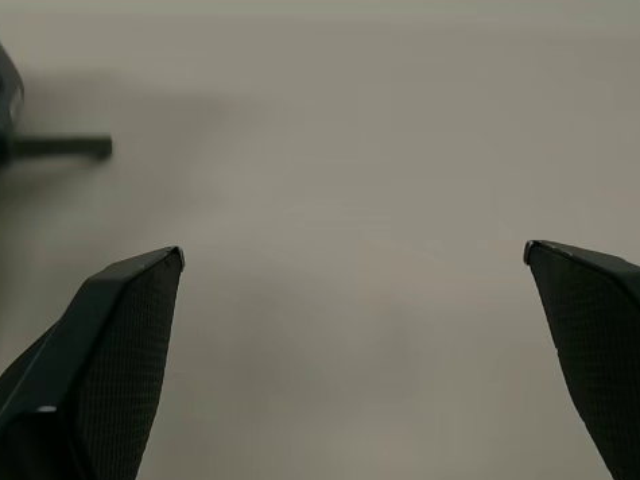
how far is it pixel (617, 437) to pixel (563, 254)
Give it in inches. Number only.
1.2

I'd like the distance from the camera to pixel (621, 309). Give it in inches. Number only.
3.0

Which one is more distant from the lens: pixel (563, 254) or pixel (84, 180)?
pixel (84, 180)

depth of pixel (156, 263)
Give it in inches. Number only.
3.5

